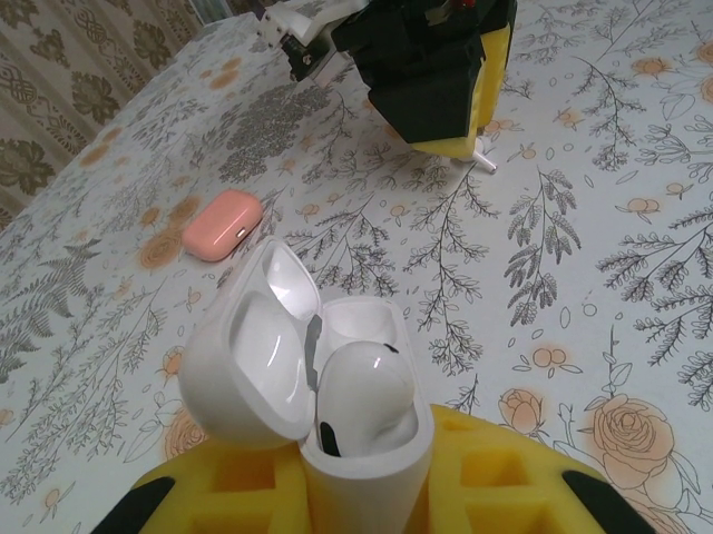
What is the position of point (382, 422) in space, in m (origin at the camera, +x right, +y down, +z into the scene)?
(0.003, 0.023, 0.065)

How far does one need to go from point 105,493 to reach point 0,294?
0.27 m

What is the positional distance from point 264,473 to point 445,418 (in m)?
0.03

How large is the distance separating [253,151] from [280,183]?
68 mm

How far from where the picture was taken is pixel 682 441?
0.508 feet

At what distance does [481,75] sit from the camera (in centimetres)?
22.4

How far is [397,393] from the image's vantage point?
0.208ft

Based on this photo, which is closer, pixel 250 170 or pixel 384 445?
pixel 384 445

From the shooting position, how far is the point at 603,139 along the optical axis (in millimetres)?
258

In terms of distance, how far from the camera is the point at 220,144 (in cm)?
42.6

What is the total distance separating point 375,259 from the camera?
26.0cm

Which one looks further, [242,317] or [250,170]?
[250,170]

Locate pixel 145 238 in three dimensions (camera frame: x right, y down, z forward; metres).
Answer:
(-0.181, -0.025, 0.364)

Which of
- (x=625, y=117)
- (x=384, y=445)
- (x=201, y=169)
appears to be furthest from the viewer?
(x=201, y=169)

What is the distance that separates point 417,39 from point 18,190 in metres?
0.54

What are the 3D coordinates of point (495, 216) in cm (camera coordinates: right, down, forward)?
(7.8, -3.0, 25.0)

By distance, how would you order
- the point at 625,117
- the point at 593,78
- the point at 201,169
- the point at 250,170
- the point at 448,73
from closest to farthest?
the point at 448,73 → the point at 625,117 → the point at 593,78 → the point at 250,170 → the point at 201,169

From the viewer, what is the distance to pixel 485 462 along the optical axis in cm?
6.9

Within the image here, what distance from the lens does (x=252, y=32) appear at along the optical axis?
610 mm

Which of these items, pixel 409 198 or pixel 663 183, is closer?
pixel 663 183

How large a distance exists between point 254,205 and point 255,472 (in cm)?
26.4

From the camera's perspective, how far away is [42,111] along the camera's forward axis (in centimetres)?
54.3

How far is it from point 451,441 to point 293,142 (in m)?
0.35
